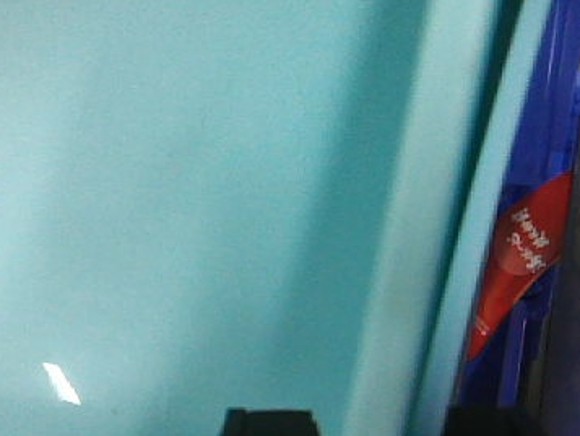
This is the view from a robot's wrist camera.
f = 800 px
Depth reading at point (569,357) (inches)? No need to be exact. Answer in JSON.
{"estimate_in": 15}

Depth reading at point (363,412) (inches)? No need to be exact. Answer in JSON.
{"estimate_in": 4}

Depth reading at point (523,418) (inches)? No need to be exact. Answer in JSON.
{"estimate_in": 4}

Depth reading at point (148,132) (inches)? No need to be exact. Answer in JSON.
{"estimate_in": 9}

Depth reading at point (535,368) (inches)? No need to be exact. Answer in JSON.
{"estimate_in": 15}

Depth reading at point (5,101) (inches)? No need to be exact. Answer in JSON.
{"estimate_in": 9}

